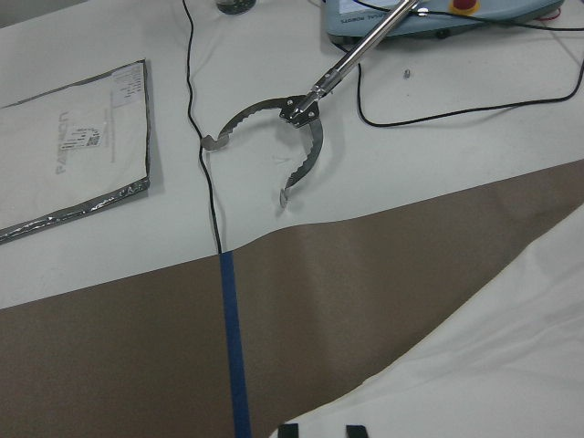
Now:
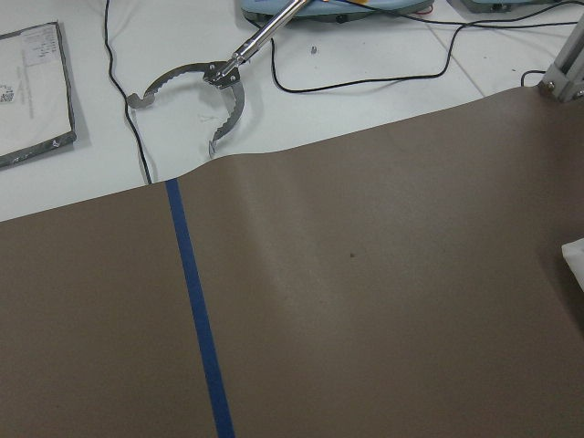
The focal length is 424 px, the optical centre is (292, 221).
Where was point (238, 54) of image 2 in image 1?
[318, 86]
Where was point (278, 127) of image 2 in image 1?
[361, 169]
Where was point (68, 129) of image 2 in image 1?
[144, 174]
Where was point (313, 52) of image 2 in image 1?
[406, 76]
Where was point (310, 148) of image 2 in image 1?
[390, 215]
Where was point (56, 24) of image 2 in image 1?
[143, 62]
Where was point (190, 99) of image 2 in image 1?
[266, 137]
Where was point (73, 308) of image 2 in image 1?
[109, 408]
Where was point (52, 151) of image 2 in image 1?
[127, 198]
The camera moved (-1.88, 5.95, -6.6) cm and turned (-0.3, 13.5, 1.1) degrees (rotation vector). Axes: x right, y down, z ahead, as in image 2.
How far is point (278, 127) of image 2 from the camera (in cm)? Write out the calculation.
Same point in image 1: (361, 169)
Lens distortion: small
Corrected for the turn = (361, 169) rotated by (0.3, -13.5, -1.1) degrees = (259, 167)
Parallax in y = 167 − 127 = 40 px
Pixels from centre = 167 − 221 = -54 px
Depth = (focal length × move down − pixels from centre × move ahead) ÷ parallax = (424 × 5.95 − (-54) × (-6.6)) ÷ 40 = (2522.8 − 356.4) ÷ 40 = 2166.4 ÷ 40 = 54.2 cm
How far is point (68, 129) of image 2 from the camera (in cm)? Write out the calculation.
Same point in image 1: (144, 174)
Lens distortion: small
Corrected for the turn = (144, 174) rotated by (0.3, -13.5, -1.1) degrees = (18, 170)
Parallax in x = 18 − 68 = -50 px
Pixels from centre = 18 − 292 = -274 px
Depth = (focal length × move right − pixels from centre × move ahead) ÷ parallax = (424 × (-1.88) − (-274) × (-6.6)) ÷ (-50) = (-797.12 − 1808.4) ÷ (-50) = -2605.52 ÷ (-50) = 52.1 cm
